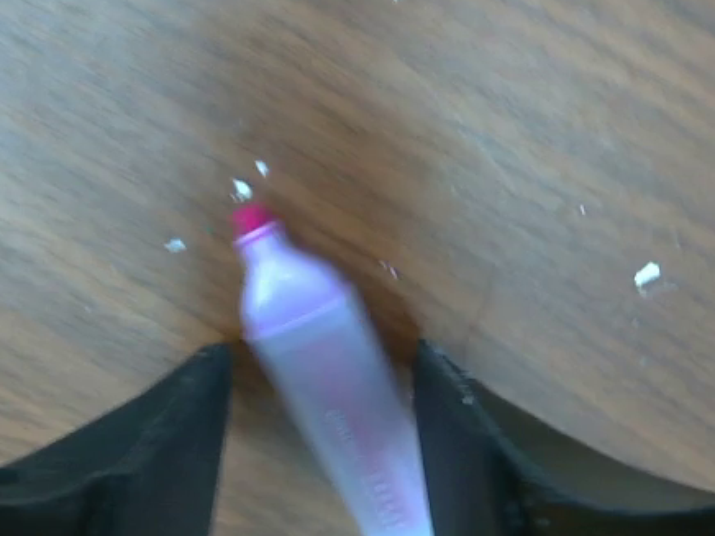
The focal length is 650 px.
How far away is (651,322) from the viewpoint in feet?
0.510

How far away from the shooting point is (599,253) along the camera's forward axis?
0.491ft

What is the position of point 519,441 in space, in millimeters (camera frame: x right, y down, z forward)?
(22, 24, 89)

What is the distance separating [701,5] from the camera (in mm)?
135

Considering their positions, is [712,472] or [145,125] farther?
[712,472]

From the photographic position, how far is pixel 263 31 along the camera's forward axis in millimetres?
131

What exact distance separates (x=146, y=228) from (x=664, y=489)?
4.39 inches

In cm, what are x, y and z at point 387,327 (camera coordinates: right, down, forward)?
(0.7, 1.4, 15.1)

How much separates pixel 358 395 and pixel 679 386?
3.17 inches

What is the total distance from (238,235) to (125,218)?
0.025m

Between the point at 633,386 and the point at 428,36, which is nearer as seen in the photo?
the point at 428,36

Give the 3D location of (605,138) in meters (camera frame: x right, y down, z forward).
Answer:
(0.053, -0.028, 0.142)

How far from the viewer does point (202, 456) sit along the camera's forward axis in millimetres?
116

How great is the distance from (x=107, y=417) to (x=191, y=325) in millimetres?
54

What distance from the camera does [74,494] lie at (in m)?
0.062

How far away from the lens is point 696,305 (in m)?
0.155

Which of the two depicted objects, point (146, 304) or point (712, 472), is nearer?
point (146, 304)

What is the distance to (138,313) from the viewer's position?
5.78 inches

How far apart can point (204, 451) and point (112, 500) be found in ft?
0.159

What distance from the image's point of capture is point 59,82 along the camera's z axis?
0.430ft

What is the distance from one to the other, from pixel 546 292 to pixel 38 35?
0.405ft
